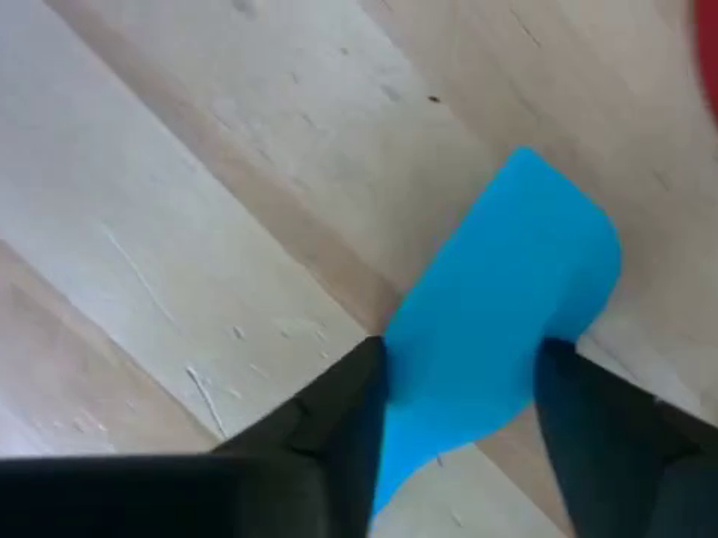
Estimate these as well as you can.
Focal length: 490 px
How far must I translate sideways so my jaws align with the teal-blue spatula seen at 510,277 in millimeters? I need to move sideways to line up with the teal-blue spatula seen at 510,277, and the move is 9 mm right.
For pointing straight at the teal-blue spatula seen at 510,277, is the needed shift up or down in the camera frame? As shown by the wrist cam, the gripper reaches the teal-blue spatula seen at 510,277 in aim by moving up.
